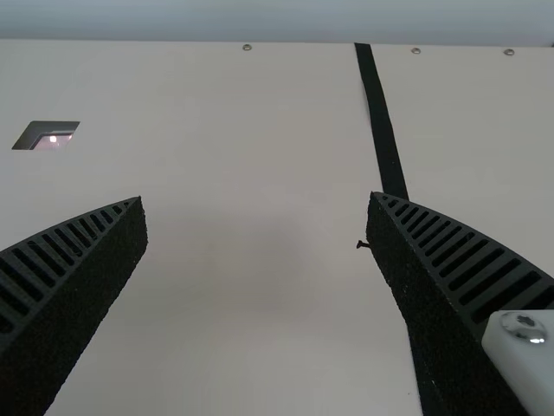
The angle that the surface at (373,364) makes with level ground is 0 degrees.
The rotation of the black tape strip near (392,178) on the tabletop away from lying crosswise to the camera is 88 degrees.
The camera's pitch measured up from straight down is 37 degrees.
